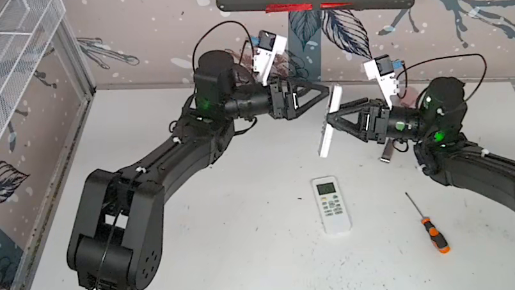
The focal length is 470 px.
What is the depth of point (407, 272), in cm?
90.8
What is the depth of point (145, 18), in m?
1.126
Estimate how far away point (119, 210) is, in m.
0.576
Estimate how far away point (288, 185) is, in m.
1.025
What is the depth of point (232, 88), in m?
0.763
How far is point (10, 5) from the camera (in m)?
0.896
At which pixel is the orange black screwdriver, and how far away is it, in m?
(438, 241), 0.932 m
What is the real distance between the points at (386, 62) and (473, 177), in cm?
23.6
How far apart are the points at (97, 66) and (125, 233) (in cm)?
81.8
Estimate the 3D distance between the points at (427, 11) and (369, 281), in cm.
64.1
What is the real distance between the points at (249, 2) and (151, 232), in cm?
55.4
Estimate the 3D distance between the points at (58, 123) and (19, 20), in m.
0.327
